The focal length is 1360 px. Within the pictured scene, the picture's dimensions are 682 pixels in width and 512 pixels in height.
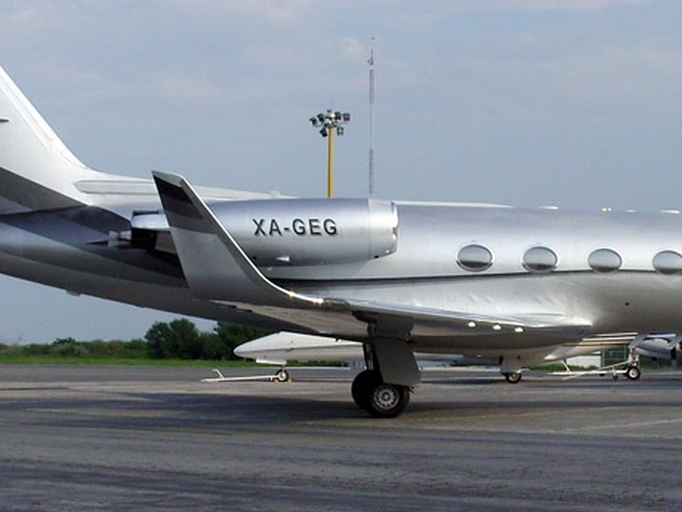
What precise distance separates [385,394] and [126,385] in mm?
13483

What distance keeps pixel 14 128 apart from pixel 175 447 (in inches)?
311

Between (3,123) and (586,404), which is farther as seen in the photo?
(586,404)

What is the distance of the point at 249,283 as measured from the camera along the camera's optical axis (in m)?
18.8

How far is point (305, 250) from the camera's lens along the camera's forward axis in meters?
20.6

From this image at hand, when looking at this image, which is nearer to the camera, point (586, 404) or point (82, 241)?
point (82, 241)

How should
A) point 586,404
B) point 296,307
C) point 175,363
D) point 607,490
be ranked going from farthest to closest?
point 175,363 > point 586,404 > point 296,307 > point 607,490

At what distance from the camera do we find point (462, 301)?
69.2 feet

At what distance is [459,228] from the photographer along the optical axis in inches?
847

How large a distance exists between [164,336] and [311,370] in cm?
2336

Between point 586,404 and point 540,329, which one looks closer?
point 540,329

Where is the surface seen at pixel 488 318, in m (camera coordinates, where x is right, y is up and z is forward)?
(2.23, -0.95, 20.43)

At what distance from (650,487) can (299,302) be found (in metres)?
8.19

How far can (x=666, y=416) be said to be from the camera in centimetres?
2140

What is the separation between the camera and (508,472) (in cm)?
1301

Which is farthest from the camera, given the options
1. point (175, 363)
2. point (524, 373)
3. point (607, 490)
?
point (175, 363)

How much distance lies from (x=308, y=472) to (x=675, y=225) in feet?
37.5

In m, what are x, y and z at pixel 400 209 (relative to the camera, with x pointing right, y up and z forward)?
(0.96, 0.75, 21.86)

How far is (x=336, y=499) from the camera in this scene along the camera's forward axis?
36.0ft

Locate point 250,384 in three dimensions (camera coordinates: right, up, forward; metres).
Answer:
(-2.35, -3.34, 35.50)

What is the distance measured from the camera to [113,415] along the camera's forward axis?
2146 centimetres

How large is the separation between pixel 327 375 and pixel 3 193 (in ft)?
85.0

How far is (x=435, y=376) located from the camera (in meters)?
48.3
